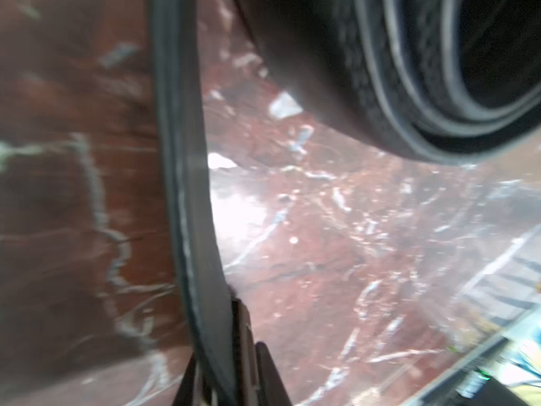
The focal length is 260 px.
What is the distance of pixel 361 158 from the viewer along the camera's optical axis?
10.6cm

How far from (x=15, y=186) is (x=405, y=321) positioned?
234 mm

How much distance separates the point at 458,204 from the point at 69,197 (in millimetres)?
191

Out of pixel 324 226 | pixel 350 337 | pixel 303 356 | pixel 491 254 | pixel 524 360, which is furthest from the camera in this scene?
pixel 524 360

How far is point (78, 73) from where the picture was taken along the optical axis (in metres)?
0.05

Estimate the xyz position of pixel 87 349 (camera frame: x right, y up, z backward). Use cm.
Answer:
(-5.6, -4.2, -7.3)

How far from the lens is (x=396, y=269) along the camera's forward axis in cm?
16.3

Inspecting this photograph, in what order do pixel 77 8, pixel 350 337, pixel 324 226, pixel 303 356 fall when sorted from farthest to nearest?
pixel 350 337 > pixel 303 356 > pixel 324 226 > pixel 77 8

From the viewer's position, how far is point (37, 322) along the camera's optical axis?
0.06 m

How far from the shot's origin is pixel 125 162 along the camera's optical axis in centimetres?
5.9

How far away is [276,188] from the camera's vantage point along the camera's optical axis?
89mm

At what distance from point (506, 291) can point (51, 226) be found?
1.370 ft

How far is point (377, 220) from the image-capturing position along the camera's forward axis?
0.428 feet

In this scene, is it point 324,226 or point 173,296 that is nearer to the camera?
point 173,296

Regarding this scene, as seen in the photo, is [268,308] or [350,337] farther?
[350,337]

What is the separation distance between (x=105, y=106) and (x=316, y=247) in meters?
0.09

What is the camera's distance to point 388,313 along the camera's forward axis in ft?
0.61

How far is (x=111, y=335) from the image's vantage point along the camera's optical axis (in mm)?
76

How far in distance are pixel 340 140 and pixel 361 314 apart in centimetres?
11.1

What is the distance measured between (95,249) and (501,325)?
51.3cm

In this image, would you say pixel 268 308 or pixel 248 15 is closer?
pixel 248 15

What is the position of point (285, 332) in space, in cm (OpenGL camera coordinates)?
(0.6, -5.8, -12.9)

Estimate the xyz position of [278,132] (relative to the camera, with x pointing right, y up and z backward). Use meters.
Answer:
(0.002, 0.020, -0.080)
